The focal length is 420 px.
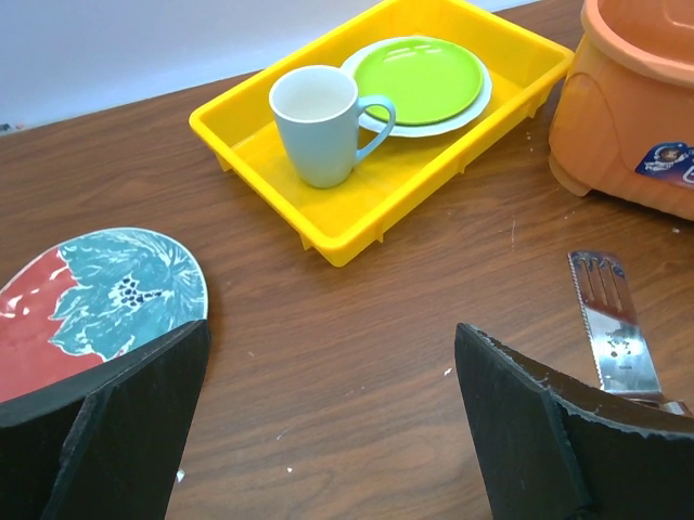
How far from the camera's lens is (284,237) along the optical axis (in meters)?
0.440

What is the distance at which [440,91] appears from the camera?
47.7 cm

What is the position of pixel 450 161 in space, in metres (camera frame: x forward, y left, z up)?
(0.402, -0.092, 0.097)

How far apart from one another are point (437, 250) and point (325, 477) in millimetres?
227

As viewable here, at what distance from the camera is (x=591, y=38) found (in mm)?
320

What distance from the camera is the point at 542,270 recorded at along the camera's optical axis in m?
0.402

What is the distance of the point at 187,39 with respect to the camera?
0.555 meters

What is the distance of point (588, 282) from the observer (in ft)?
1.288

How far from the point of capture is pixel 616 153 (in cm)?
36.9

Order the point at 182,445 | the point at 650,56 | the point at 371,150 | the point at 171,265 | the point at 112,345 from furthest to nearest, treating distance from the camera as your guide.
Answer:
the point at 371,150, the point at 171,265, the point at 112,345, the point at 650,56, the point at 182,445

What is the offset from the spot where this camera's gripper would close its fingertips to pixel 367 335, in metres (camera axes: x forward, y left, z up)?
(0.232, -0.020, -0.040)

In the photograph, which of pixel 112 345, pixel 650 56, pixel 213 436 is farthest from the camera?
pixel 112 345

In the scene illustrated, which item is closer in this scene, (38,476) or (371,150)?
(38,476)

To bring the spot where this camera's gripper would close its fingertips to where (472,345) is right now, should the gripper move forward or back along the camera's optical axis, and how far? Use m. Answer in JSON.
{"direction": "back", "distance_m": 0.020}

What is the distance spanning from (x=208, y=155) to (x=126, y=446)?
46.5cm

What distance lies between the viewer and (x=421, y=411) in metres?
0.345

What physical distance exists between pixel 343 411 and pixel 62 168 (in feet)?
1.487

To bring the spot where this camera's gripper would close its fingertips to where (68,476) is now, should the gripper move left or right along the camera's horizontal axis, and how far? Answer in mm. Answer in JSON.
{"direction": "left", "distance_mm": 43}

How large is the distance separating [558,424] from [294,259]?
0.365 m

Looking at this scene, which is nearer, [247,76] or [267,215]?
[267,215]

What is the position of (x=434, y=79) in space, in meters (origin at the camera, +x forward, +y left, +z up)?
(0.488, -0.093, 0.213)

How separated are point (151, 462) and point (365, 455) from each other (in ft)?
0.833

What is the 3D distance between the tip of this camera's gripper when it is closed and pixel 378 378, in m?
0.226

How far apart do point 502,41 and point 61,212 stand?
559 millimetres

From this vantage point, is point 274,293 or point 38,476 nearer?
point 38,476

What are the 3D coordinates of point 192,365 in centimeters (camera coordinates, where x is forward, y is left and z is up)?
(13.3, 5.1, -3.2)

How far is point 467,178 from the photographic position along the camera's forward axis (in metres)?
0.464
